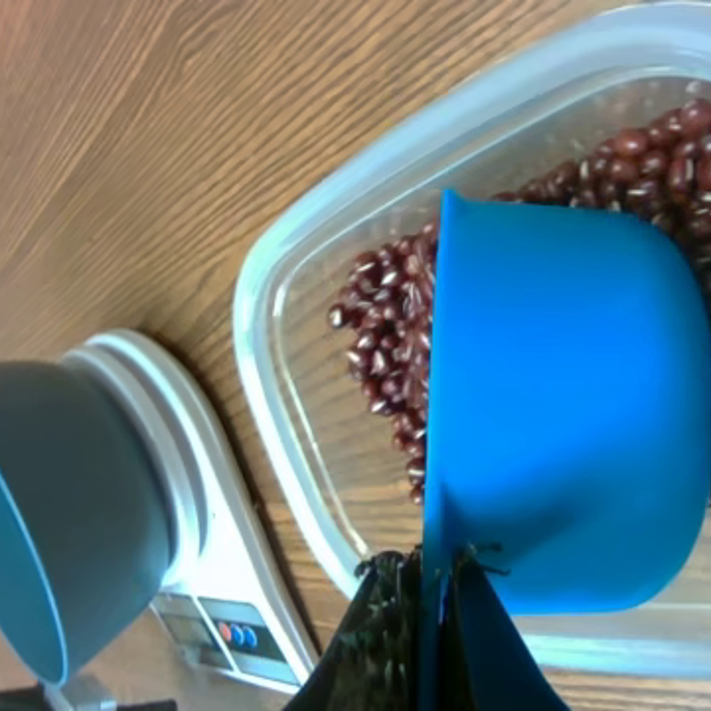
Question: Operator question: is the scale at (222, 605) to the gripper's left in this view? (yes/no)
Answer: yes

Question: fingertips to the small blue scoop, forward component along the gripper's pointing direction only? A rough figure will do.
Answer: 24 mm

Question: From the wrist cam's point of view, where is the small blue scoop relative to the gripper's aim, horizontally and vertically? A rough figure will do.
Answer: right: 21 mm and up: 26 mm

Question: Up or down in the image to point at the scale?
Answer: down

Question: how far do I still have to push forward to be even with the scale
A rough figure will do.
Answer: 194 mm

